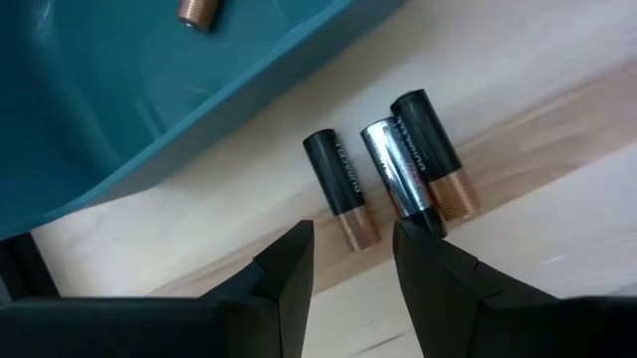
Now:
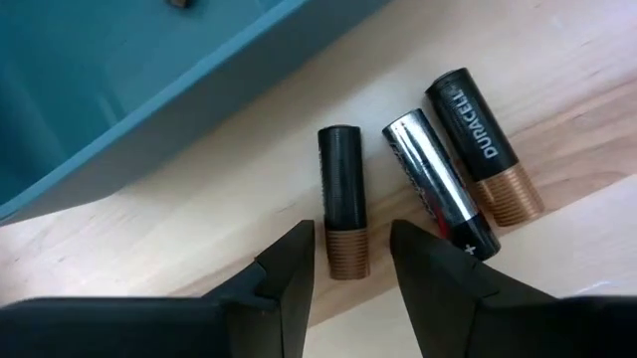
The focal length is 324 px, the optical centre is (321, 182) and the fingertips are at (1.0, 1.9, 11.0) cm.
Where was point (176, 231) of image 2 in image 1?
[204, 218]
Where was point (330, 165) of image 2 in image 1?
[320, 165]
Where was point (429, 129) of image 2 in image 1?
[394, 137]
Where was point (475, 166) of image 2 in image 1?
[426, 170]
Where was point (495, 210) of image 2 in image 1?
[441, 206]
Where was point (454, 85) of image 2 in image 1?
[411, 103]
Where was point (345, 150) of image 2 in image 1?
[328, 153]
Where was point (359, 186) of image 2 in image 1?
[348, 179]
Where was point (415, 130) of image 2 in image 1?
[385, 136]
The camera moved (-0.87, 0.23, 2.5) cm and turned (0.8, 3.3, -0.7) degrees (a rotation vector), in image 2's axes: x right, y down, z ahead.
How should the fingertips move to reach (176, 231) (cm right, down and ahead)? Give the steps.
Same point in image 1: (204, 218)
Lens distortion: small
With the camera's turn undone = (204, 218) rotated by (-0.8, -3.3, 0.7) degrees = (182, 222)
Disparity in y = 222 − 231 = -9 px, too small to triangulate
Estimated depth ≈ 12.0 cm
Right of the camera = (x − centre x) × depth / focal length = (176 − 321) × 12.0 / 324 = -5.4 cm
Down from the camera = (y − centre y) × depth / focal length = (231 − 182) × 12.0 / 324 = 1.8 cm
Offset = (right, down, depth) − fingertips = (-5.4, 1.8, 12.0) − (1.0, 1.9, 11.0) = (-6.4, -0.1, 1.0) cm
Between the fingers? no
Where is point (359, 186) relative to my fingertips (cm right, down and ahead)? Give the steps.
Same point in image 1: (348, 179)
Lens distortion: small
With the camera's turn undone = (348, 179) rotated by (-0.8, -3.3, 0.7) degrees = (329, 184)
Disparity in x = 329 − 359 = -30 px
Pixels from centre = 329 − 321 = 8 px
Depth = (focal length × move right − pixels from centre × move ahead) / disparity = (324 × (-0.87) − 8 × 2.5) / (-30) = (-281.88 − 20) / (-30) = -301.88 / (-30) = 10.1 cm
Right of the camera = (x − centre x) × depth / focal length = (359 − 321) × 10.1 / 324 = 1.2 cm
Down from the camera = (y − centre y) × depth / focal length = (186 − 182) × 10.1 / 324 = 0.1 cm
Offset = (right, down, depth) − fingertips = (1.2, 0.1, 10.1) − (1.0, 1.9, 11.0) = (0.2, -1.8, -0.9) cm
Between the fingers? no
